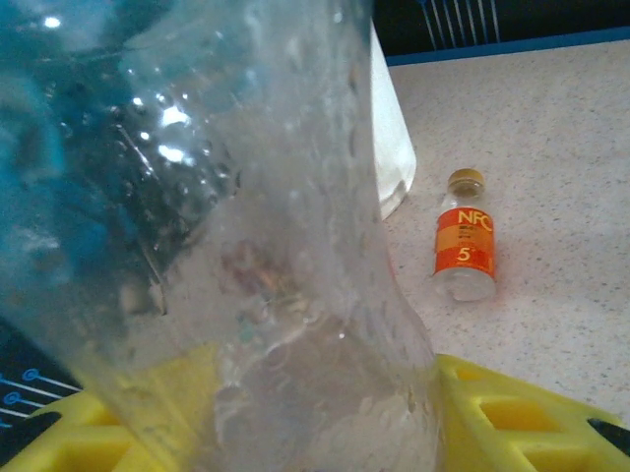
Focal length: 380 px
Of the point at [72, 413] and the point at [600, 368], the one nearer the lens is the point at [72, 413].
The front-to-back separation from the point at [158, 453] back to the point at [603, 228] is 30.9 centimetres.
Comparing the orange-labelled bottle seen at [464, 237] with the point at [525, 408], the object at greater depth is the orange-labelled bottle seen at [464, 237].
